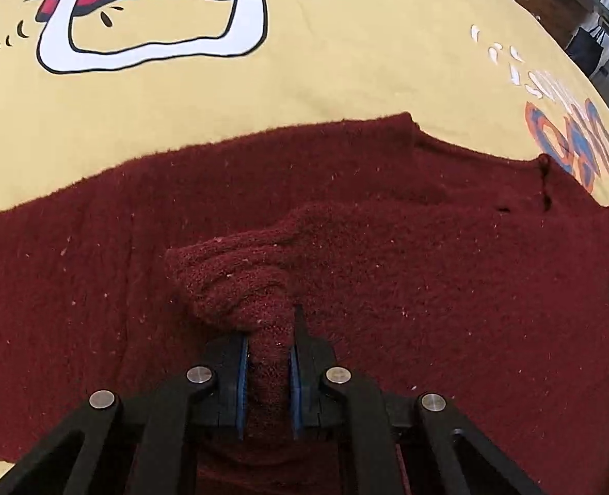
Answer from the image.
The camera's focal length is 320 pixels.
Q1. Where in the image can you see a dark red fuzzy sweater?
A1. (30, 274)

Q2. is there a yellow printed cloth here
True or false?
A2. true

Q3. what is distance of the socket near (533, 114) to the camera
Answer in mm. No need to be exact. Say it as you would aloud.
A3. socket not visible

